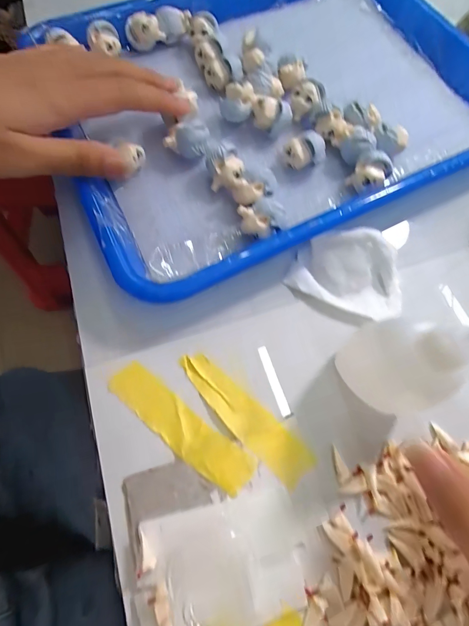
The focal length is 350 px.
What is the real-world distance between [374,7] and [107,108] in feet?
0.910

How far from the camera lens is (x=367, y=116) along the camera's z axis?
0.229m

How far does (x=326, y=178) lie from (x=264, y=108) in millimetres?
65

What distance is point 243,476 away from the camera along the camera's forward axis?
179 mm

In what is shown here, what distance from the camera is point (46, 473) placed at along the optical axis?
0.283 m

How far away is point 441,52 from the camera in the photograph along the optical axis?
0.277 meters

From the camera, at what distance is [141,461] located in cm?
18.1

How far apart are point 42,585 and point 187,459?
0.642ft

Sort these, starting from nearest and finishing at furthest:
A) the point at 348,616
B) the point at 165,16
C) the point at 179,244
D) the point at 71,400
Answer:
the point at 348,616 < the point at 179,244 < the point at 165,16 < the point at 71,400

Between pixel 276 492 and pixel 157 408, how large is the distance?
0.071m

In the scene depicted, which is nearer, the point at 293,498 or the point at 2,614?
the point at 293,498

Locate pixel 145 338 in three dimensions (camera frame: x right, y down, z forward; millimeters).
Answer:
(-51, 13, 200)

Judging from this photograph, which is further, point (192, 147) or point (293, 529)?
point (192, 147)

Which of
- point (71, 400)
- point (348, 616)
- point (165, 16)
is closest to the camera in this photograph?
point (348, 616)

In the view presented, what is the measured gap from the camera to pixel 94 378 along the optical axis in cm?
19.3

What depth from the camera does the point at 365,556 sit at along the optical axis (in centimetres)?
17.1

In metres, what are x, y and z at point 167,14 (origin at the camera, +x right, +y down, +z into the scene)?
(-0.053, -0.235, 0.245)

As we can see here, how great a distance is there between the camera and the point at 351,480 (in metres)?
0.182

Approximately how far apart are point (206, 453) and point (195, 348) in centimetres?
5.3

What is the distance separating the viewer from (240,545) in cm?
16.7

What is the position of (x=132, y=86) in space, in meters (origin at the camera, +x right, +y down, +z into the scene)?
(-0.059, -0.131, 0.185)

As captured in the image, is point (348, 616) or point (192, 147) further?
point (192, 147)

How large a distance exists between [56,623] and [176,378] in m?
0.225
